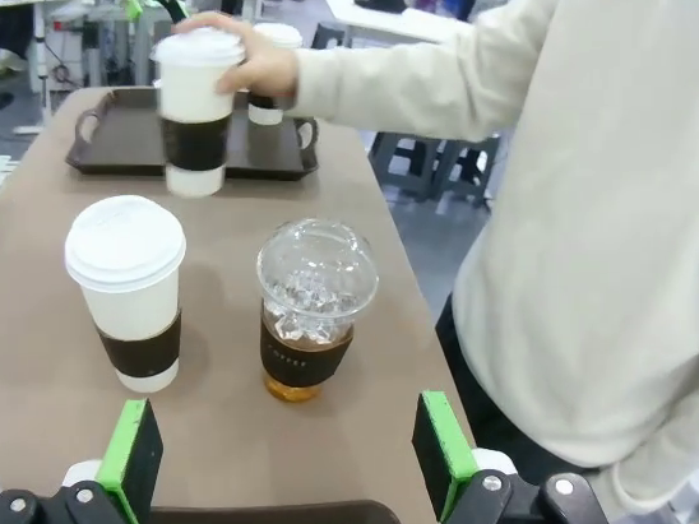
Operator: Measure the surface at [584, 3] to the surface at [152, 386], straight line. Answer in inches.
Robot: About 21.0 in, straight-line.
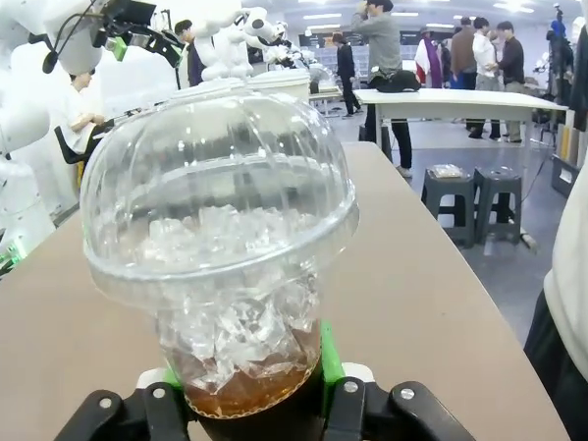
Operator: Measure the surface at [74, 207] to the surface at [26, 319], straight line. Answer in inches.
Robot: About 142.3 in, straight-line.
